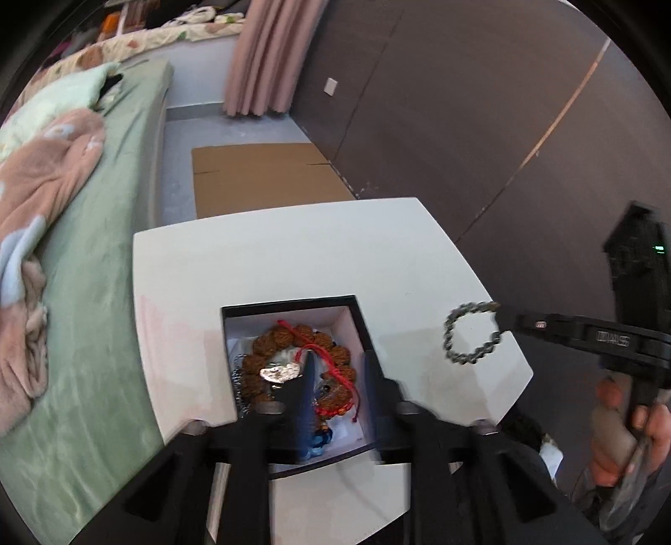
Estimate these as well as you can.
- nearer item, point column 462, row 374 vs point column 441, row 437: Point column 441, row 437
- point column 425, row 476 vs point column 118, row 336 farther: Point column 118, row 336
- measured depth of point column 525, row 390: 606 mm
